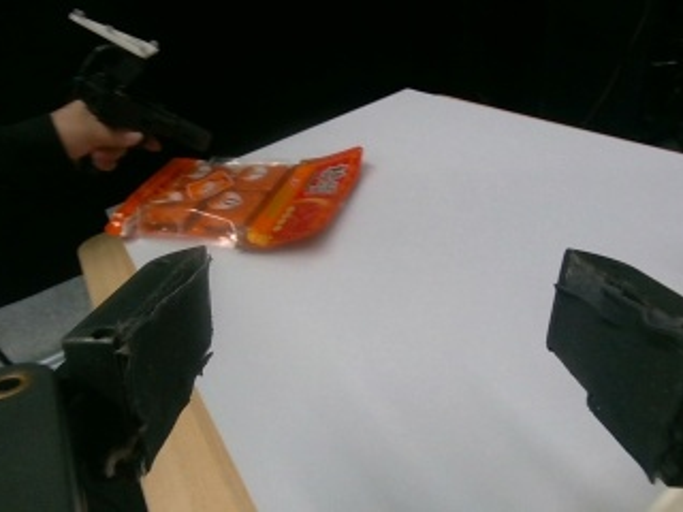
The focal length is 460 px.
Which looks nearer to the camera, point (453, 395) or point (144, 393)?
point (144, 393)

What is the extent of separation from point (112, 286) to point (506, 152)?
44.7cm

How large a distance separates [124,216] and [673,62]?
5.811 feet

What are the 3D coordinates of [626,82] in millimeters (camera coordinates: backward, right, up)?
(-1454, 890, 544)

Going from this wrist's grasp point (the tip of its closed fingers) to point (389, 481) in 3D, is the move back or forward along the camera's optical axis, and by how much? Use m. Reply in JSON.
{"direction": "forward", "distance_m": 0.138}

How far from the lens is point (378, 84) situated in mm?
1517

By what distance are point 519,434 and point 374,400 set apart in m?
0.086

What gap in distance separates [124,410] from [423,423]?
0.777 ft

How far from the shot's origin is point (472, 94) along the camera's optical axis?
1.645 metres

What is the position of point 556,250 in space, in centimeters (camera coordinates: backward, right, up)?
(-37.8, 17.4, 0.4)

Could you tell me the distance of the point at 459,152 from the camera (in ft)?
1.797

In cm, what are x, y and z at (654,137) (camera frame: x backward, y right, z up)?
(-162.3, 109.0, 41.3)

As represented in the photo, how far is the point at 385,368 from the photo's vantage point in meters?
0.311

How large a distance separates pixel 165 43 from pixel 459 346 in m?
1.083

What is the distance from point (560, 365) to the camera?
29.0cm

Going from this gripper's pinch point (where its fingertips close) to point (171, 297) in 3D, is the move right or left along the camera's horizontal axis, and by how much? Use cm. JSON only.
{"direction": "left", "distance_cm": 3.5}

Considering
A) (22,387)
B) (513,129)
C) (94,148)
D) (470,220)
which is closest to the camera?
(22,387)

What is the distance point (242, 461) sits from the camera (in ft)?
0.898

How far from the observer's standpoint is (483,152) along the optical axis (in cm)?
53.8

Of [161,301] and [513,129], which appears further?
[513,129]

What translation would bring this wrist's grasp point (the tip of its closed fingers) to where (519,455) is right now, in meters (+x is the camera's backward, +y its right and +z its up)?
(-0.137, 0.089, -0.099)

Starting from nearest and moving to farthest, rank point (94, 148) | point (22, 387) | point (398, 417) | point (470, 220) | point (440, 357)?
1. point (22, 387)
2. point (398, 417)
3. point (440, 357)
4. point (470, 220)
5. point (94, 148)

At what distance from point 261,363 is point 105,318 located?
0.905 feet

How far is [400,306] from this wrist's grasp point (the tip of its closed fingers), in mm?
249

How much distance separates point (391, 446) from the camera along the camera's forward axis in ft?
0.870

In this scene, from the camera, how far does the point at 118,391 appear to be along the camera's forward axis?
0.064 metres
